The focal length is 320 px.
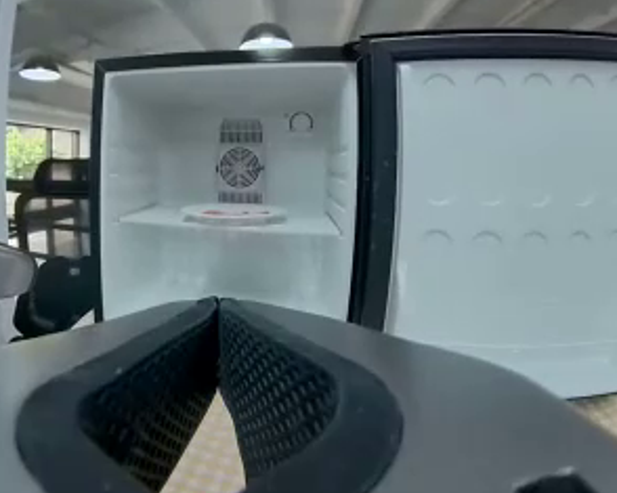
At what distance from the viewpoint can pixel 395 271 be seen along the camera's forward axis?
15.53 inches

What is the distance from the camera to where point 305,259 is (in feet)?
2.197

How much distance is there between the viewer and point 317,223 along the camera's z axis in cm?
54.8

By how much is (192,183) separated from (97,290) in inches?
11.16

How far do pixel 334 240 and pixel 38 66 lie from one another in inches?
161.30

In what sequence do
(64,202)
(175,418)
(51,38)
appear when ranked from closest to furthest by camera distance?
(175,418), (64,202), (51,38)

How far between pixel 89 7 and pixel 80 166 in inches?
114.81

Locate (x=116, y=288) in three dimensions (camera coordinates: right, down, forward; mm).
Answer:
(-312, 86, 481)

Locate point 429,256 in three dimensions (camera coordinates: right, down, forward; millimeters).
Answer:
(142, 16, 389)

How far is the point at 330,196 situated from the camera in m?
0.573

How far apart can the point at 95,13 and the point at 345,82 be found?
3916 mm

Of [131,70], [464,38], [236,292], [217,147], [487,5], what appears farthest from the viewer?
[487,5]

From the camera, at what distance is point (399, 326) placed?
1.326 feet

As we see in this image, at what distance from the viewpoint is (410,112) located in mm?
345

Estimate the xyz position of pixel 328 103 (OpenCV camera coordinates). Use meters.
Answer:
(0.044, -0.248, 0.531)

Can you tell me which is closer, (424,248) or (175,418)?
(175,418)

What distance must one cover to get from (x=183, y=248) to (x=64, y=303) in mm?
783

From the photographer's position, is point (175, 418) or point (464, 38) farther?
point (464, 38)

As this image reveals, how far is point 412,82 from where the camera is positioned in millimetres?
336

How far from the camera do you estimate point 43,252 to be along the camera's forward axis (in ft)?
3.366

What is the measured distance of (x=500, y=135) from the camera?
34.3 centimetres

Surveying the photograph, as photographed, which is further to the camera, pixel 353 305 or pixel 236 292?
pixel 236 292

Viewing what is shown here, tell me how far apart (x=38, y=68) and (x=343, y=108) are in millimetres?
4070
